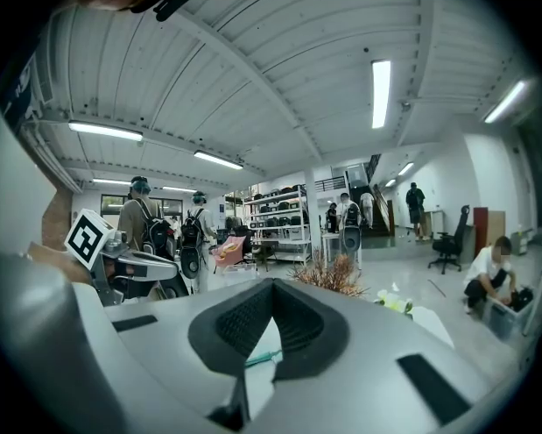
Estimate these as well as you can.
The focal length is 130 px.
- Tell which is farther away: pixel (x=223, y=280) or pixel (x=295, y=206).
- Pixel (x=295, y=206) is the farther one.
- I want to know how far pixel (x=292, y=228) is from the camera. Give it in m.
- About 3.39 m from the camera.
- camera to pixel (x=303, y=150) distance pls
Give it in m.
- 3.07 m from the camera.
- which one is more distant pixel (x=376, y=111) or pixel (x=261, y=176)
- Pixel (x=261, y=176) is further away.
- Please tell me the depth of pixel (x=245, y=135) as seen from the camera. Give it in m.
- 2.38 m from the camera.
- Tell me the distance between pixel (x=376, y=111) and pixel (x=245, y=135). Give it in m.
- Just about 2.25 m.
